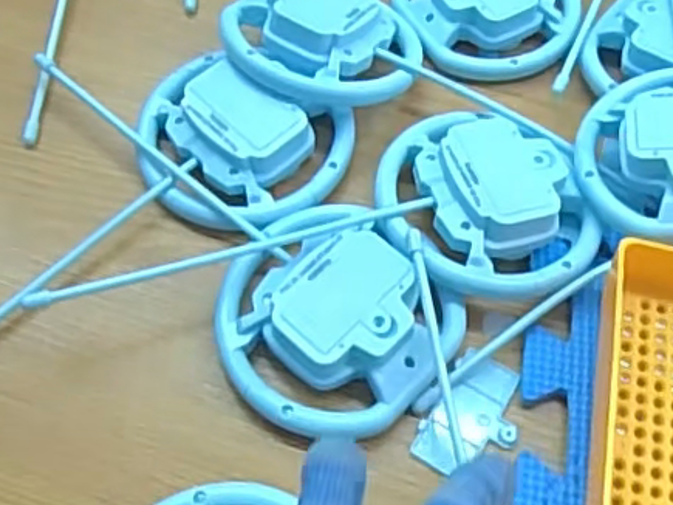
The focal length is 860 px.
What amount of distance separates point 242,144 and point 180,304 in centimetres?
7.7

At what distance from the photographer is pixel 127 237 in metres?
0.418

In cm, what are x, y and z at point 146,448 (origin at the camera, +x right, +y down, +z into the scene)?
(-7.6, 7.6, 36.2)

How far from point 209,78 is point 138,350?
135 millimetres

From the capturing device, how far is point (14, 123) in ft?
1.445

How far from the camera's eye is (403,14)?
464 mm

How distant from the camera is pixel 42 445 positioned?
363 millimetres

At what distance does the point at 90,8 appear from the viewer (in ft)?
1.618

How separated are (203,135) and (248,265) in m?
0.071

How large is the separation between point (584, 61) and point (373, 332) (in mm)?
203

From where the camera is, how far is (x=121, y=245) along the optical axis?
0.415 metres

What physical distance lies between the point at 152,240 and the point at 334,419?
0.421 feet

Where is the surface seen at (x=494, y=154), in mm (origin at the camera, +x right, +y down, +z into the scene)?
(72, -46, 388)

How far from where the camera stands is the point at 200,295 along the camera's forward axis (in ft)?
1.277

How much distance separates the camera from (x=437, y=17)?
0.460m

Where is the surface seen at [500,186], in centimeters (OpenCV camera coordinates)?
(7.3, -3.0, 37.7)

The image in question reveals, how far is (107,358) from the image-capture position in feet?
1.249
